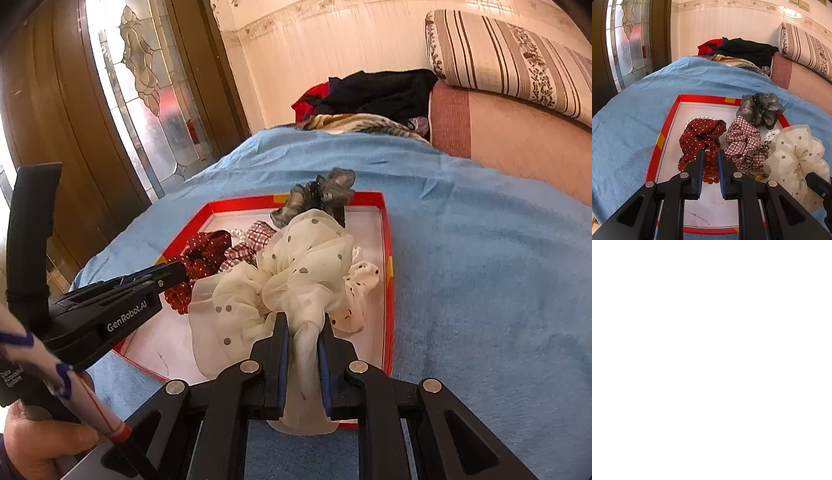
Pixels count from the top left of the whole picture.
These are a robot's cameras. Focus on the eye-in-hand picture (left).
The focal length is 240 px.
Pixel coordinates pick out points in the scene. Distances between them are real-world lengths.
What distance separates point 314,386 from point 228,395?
4.5 cm

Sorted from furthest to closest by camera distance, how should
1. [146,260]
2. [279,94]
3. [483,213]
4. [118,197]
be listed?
[279,94] → [118,197] → [146,260] → [483,213]

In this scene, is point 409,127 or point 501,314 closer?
point 501,314

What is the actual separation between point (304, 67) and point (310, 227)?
985 millimetres

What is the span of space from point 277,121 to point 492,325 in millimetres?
1187

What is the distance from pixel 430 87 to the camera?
1.602ft

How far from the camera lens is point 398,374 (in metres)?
0.143

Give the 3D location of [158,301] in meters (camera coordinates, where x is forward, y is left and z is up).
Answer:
(0.125, 0.083, -0.036)

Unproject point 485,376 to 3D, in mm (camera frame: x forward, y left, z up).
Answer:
(116, -144, -100)

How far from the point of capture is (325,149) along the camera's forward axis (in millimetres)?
514

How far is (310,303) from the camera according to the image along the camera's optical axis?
0.350ft

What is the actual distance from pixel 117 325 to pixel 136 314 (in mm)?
16

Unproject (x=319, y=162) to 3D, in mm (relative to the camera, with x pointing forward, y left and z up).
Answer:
(480, -47, 159)

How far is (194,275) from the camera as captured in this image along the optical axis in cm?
22.1

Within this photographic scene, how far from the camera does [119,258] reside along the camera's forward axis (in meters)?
0.364

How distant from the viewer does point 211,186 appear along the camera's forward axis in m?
0.509

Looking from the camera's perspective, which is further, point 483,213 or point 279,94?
point 279,94

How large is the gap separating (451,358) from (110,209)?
0.978 meters

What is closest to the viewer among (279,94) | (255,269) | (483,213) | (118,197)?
(255,269)

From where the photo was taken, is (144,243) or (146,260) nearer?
(146,260)

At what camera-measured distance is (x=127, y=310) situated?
98 mm

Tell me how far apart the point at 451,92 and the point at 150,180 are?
1021 mm

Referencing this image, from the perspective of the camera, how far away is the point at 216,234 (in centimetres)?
24.8
